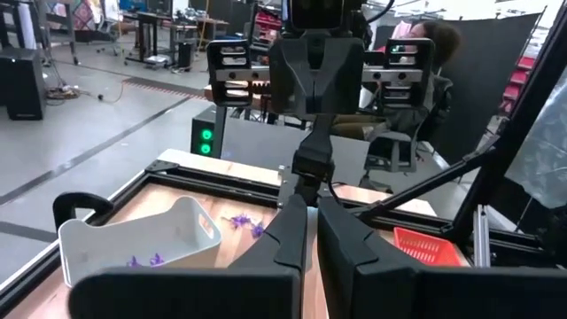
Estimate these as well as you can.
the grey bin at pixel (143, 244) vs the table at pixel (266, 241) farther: grey bin
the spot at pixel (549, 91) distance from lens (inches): 19.9
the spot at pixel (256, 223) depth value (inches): 23.7
